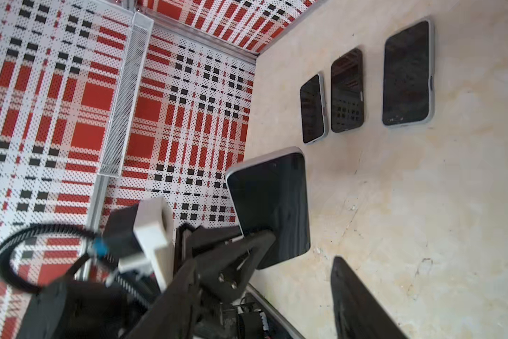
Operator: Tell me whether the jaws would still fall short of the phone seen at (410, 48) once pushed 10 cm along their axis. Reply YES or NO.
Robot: YES.
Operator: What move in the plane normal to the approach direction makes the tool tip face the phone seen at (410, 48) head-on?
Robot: 23.4 cm right and 4.1 cm up.
